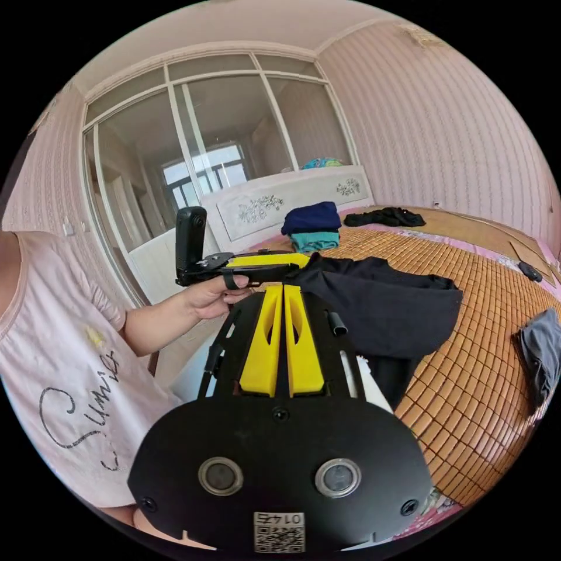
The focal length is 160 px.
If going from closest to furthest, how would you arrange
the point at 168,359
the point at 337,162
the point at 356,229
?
the point at 356,229 → the point at 168,359 → the point at 337,162

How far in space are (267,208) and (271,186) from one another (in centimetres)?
21.7

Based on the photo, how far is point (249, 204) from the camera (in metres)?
1.324

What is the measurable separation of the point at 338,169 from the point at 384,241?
4.411 ft

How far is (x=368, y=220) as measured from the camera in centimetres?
116.4

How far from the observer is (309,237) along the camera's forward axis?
900 millimetres

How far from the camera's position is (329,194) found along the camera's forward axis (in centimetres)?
159.6

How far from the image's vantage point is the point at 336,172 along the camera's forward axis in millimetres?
1572

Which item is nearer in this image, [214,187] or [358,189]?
[214,187]

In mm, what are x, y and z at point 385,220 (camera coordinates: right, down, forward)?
(785, -499, 1048)

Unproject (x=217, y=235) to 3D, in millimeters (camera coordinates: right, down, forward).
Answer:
(-551, -419, 1285)

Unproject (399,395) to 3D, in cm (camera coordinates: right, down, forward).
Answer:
(21.1, 19.9, 21.0)

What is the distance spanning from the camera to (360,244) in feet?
2.712

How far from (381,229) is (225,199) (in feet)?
4.103

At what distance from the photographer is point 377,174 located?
1616 millimetres

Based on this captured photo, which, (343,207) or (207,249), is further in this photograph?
(343,207)

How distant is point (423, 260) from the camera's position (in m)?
0.547

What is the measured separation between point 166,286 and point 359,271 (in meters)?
1.591

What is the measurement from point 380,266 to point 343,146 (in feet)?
7.200

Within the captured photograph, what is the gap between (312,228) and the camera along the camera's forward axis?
89.2 cm

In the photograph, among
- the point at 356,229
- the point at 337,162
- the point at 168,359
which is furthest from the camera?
the point at 337,162

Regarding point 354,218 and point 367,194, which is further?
point 367,194

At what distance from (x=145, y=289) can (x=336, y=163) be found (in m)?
2.571
